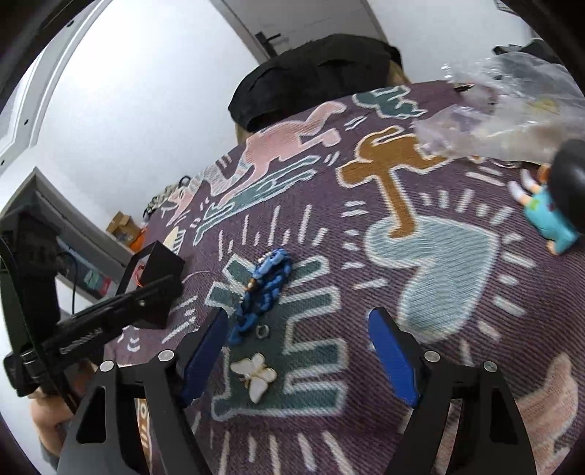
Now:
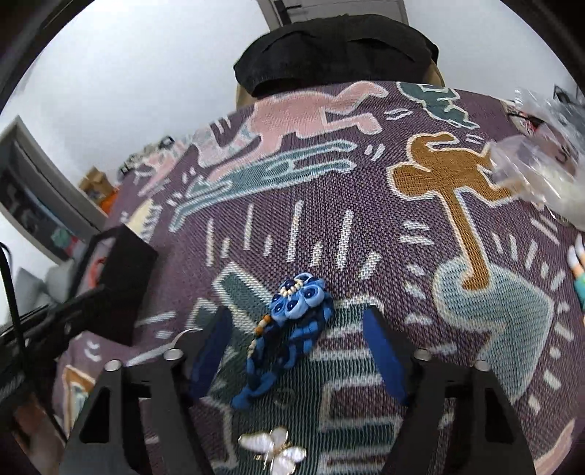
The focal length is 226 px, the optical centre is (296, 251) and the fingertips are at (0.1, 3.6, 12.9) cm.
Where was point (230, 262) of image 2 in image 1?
[233, 254]
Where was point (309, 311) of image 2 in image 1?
[274, 268]
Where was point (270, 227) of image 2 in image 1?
[258, 227]
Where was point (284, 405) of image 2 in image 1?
[261, 337]
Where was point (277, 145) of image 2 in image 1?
[266, 170]
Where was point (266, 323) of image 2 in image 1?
[252, 284]
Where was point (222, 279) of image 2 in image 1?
[228, 266]
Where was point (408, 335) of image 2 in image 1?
[345, 277]
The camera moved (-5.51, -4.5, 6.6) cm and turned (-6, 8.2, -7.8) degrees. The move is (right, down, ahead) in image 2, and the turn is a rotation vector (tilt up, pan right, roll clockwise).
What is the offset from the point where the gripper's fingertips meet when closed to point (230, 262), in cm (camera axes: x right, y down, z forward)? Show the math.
In image 1: (233, 254)
Lens distortion: small
Without the rotation = (233, 254) rotated by (6, -8.2, 7.8) degrees = (198, 218)
Shift in y = 218 - 262 = -44 px
Pixels from centre = 218 - 251 = -33 px
Depth = (focal length × move down - pixels from centre × move ahead) / shift = (226 × (-4.5) - (-33) × 6.6) / (-44) = (-1017 - (-217.8)) / (-44) = -799.2 / (-44) = 18.2 cm
Right of the camera = (x - centre x) × depth / focal length = (230 - 296) × 18.2 / 226 = -5.3 cm
Down from the camera = (y - centre y) × depth / focal length = (262 - 251) × 18.2 / 226 = 0.9 cm
Offset = (right, down, depth) - fingertips = (-5.3, 0.9, 18.2) - (0.1, 3.6, 12.9) = (-5.4, -2.7, 5.3) cm
Would the fingertips close on that exact spot? no
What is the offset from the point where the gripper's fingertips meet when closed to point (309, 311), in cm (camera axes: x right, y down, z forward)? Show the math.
In image 1: (274, 268)
Lens distortion: small
Without the rotation = (274, 268) rotated by (6, -8.2, 7.8) degrees = (240, 239)
Shift in y = 239 - 311 = -72 px
Pixels from centre = 239 - 251 = -12 px
Depth = (focal length × move down - pixels from centre × move ahead) / shift = (226 × (-4.5) - (-12) × 6.6) / (-72) = (-1017 - (-79.2)) / (-72) = -937.8 / (-72) = 13.0 cm
Right of the camera = (x - centre x) × depth / focal length = (309 - 296) × 13.0 / 226 = 0.7 cm
Down from the camera = (y - centre y) × depth / focal length = (311 - 251) × 13.0 / 226 = 3.5 cm
Offset = (right, down, depth) - fingertips = (0.7, 3.5, 13.0) - (0.1, 3.6, 12.9) = (0.6, -0.1, 0.1) cm
Would the fingertips close on that exact spot? yes
